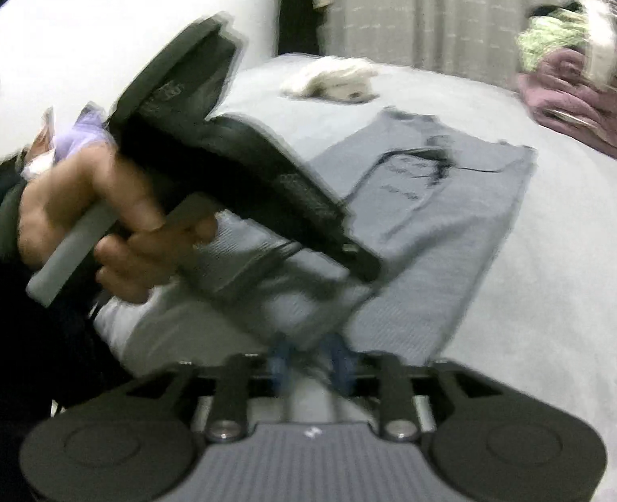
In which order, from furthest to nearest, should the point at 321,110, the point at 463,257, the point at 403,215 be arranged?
the point at 321,110 > the point at 403,215 > the point at 463,257

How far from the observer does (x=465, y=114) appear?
0.650 m

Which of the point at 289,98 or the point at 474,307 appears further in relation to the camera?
the point at 289,98

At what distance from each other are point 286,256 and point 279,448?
0.210 m

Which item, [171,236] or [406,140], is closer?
[171,236]

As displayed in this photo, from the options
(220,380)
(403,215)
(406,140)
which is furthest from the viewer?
(406,140)

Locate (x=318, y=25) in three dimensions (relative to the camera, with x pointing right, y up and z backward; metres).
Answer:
(0.083, 2.142, -2.228)

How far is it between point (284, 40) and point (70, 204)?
2845 millimetres

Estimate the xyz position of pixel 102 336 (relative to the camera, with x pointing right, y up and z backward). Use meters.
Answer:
(-0.192, -0.075, -0.220)

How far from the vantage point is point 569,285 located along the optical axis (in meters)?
0.215

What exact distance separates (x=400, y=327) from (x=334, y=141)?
1.193 ft

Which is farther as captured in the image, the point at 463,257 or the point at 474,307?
the point at 463,257

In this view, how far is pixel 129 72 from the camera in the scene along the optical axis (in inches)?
51.60

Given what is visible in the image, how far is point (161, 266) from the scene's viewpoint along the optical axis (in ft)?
0.507

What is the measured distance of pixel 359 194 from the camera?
332mm

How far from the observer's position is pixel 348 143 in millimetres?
450

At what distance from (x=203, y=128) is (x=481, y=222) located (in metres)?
0.296

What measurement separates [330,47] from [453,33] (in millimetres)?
1143

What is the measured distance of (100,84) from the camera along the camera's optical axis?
118.7cm

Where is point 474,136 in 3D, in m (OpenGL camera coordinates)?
(0.348, 0.248, -0.525)

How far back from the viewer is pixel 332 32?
2.227 m

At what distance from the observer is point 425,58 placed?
1.968 meters

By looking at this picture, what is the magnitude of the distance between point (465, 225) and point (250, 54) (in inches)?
99.60
